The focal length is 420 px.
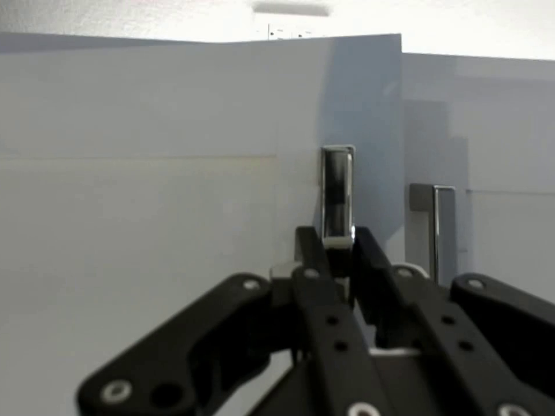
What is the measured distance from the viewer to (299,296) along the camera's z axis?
0.113 metres

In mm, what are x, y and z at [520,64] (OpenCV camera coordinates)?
(166, -99, 302)

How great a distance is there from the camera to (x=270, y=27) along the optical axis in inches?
24.42

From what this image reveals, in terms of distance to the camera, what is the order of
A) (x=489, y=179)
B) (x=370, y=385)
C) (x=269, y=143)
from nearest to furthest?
(x=370, y=385), (x=269, y=143), (x=489, y=179)

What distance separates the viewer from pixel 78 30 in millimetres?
583

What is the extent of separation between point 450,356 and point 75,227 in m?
0.208

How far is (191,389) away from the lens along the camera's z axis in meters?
0.084

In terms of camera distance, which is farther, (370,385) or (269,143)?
(269,143)

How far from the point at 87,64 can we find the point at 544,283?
0.992ft

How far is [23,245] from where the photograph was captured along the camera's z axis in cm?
23.2

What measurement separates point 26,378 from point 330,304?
0.209 metres

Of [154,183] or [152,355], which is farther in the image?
[154,183]

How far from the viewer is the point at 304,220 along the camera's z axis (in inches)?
8.30

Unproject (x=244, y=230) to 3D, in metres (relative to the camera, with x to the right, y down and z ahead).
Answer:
(-0.018, 0.012, 0.232)

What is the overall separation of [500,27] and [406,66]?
484 mm

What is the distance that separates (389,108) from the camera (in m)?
0.204

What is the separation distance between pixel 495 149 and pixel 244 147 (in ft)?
0.542

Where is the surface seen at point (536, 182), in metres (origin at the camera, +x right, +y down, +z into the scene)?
(0.164, -0.016, 0.280)

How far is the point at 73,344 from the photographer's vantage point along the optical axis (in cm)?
23.0

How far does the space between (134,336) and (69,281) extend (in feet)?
0.157

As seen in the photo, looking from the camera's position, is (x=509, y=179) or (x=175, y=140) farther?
(x=509, y=179)

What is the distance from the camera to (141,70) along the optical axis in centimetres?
22.5

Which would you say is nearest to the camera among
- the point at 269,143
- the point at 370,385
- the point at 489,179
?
the point at 370,385
